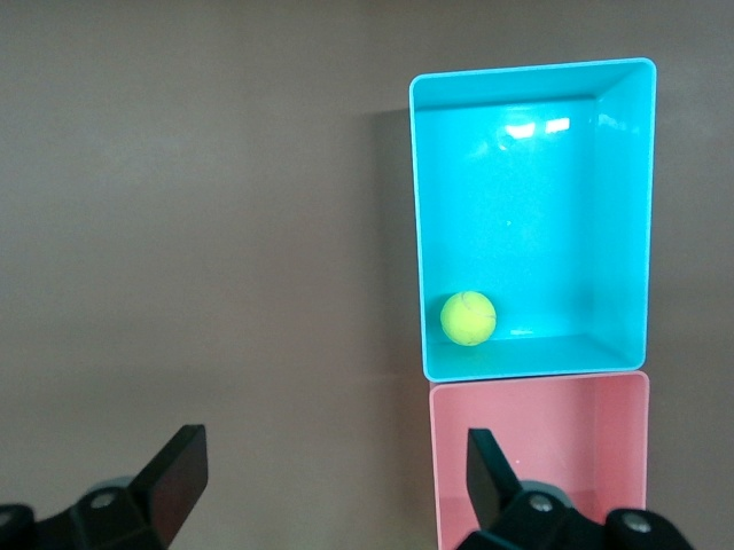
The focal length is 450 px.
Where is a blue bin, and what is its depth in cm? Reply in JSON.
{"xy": [533, 155], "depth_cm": 54.2}
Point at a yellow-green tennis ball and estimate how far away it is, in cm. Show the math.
Position in the image: (467, 314)
Edges: (440, 318), (496, 318)
Size in pixels = 496 - 440 = 56 px
Real size ~ 6.4 cm
Depth = focal length * real size / size in pixels = 450 * 6.4 / 56 = 51.4 cm
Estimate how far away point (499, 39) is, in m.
0.519
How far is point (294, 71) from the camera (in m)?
0.530
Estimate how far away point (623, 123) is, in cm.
47.9
